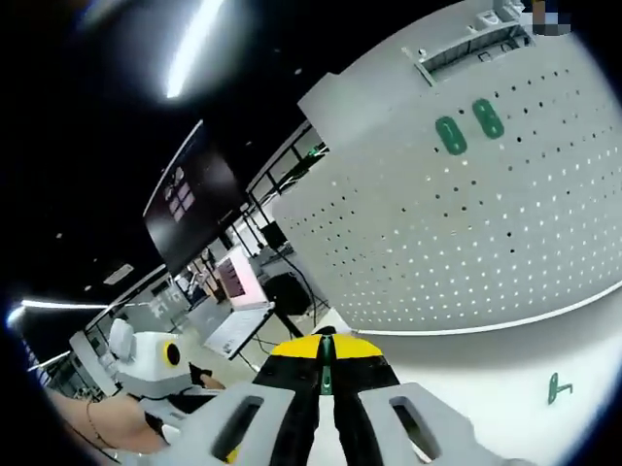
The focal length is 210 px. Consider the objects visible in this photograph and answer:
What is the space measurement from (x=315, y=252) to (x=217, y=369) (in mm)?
2840

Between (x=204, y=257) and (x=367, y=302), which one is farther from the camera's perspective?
(x=204, y=257)

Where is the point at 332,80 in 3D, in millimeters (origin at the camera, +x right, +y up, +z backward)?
(140, 2231, -2261)

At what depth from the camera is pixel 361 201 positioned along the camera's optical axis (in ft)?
0.96

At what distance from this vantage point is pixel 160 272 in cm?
429.2

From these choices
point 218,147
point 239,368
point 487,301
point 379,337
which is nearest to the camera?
point 487,301

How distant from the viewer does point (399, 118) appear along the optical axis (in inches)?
7.81

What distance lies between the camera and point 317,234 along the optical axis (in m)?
0.39

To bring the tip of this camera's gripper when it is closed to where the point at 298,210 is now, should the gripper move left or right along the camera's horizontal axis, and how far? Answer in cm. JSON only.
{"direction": "left", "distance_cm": 5.6}

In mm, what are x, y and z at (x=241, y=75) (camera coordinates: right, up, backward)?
(-947, 1904, -1687)

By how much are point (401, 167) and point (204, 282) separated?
4777 millimetres

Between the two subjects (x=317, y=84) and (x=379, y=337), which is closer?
(x=379, y=337)

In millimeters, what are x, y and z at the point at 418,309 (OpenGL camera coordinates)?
(172, -128, -328)

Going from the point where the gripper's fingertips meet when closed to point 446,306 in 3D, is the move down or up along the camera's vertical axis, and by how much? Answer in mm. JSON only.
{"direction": "down", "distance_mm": 58}

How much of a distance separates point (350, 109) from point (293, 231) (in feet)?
8.70

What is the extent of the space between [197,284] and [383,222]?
4.71 metres

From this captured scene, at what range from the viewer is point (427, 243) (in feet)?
0.85

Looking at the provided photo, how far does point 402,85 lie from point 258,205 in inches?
178.62

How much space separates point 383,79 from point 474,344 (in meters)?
2.83

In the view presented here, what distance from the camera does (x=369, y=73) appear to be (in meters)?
1.98

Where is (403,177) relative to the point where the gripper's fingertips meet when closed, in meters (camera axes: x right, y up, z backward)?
(0.090, 0.132, -0.108)

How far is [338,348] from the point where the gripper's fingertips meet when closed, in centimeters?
4.1

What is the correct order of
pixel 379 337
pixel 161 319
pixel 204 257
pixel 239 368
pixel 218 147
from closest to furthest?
pixel 379 337, pixel 218 147, pixel 239 368, pixel 204 257, pixel 161 319

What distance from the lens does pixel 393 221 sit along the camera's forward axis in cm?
27.8

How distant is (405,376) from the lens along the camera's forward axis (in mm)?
283

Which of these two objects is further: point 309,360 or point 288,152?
point 288,152

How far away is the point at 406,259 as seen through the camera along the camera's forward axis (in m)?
0.29
